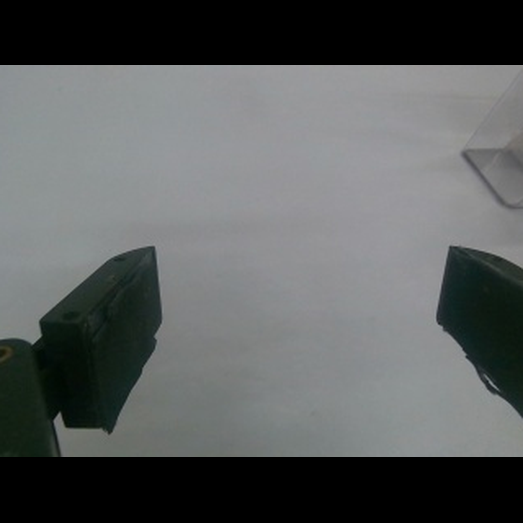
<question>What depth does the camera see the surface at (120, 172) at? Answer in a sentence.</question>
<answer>I'd say 7.5 inches.</answer>
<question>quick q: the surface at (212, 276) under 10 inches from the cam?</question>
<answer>Yes</answer>
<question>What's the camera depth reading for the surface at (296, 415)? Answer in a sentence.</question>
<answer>It's roughly 5.2 inches from the lens.</answer>
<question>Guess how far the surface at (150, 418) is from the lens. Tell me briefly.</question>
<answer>4.9 inches, roughly.</answer>
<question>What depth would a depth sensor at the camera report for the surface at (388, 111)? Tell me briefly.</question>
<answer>10.8 inches, roughly.</answer>
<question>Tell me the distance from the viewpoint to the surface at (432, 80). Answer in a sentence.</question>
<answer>The surface at (432, 80) sits about 12.5 inches away.</answer>
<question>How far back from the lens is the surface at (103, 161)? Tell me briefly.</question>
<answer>Approximately 7.6 inches.</answer>
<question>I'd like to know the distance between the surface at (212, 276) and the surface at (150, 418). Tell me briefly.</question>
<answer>Around 2.5 inches, point to point.</answer>
